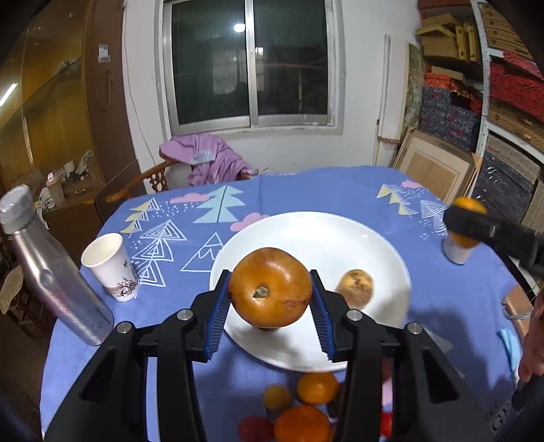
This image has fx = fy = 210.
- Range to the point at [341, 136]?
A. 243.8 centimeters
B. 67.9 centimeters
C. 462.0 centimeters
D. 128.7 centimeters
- D
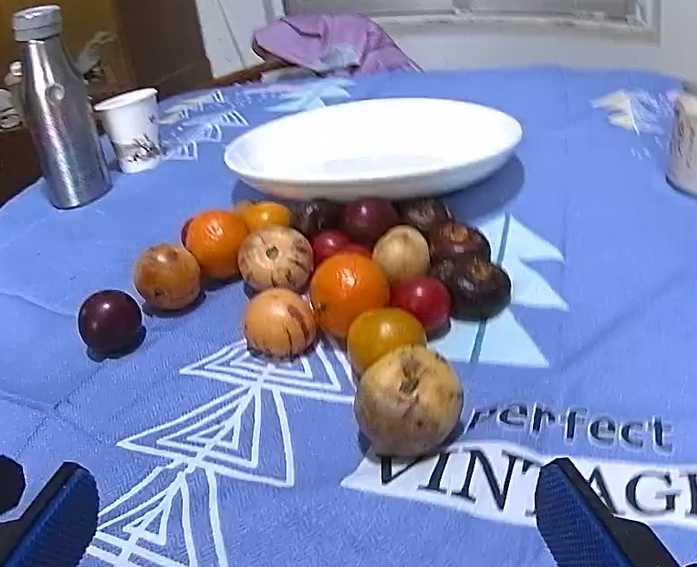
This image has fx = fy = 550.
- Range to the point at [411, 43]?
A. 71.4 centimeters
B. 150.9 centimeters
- B
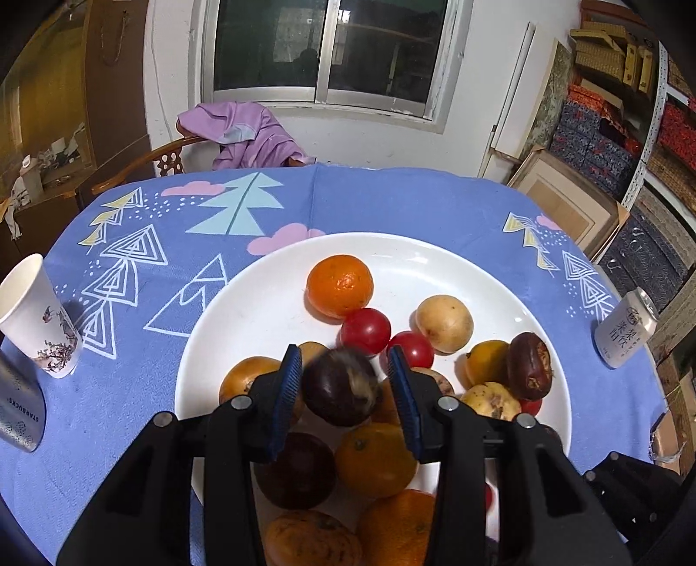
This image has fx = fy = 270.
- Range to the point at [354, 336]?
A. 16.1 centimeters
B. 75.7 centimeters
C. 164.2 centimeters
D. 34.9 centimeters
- A
